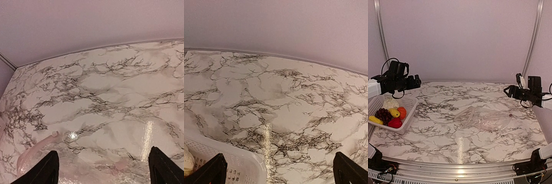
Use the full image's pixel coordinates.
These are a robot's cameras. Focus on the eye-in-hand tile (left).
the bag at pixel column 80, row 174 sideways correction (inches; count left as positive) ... 2.0
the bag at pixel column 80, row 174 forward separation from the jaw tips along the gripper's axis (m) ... 0.092
